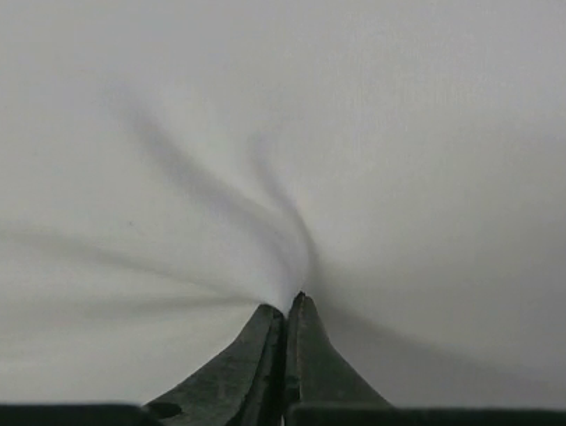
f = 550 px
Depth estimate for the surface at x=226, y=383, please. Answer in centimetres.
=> 8.6 cm.
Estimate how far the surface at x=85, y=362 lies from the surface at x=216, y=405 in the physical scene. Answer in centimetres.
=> 12.1 cm.
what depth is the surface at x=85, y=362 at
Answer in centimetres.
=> 18.0 cm.
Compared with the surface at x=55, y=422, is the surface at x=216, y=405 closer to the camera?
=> No.
